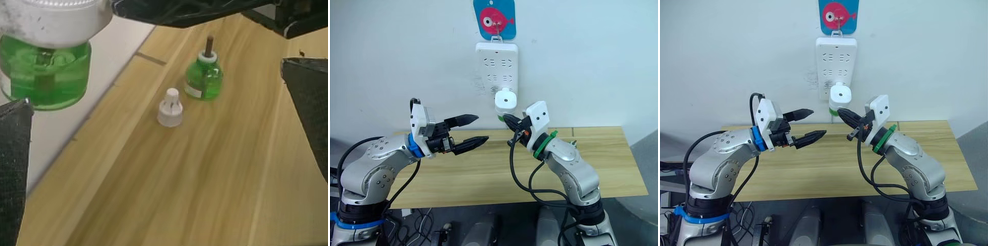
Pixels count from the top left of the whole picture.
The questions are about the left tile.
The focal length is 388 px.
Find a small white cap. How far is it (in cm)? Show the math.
Pixel: (170, 108)
Endpoints: (170, 88), (170, 127)
Size in pixels = 127 - 88 = 39 px
Actual size: about 4.0 cm
Depth = focal length * actual size / size in pixels = 388 * 4.0 / 39 = 39.8 cm
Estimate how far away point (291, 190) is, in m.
0.355
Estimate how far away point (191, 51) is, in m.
0.533
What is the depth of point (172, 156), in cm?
37.4
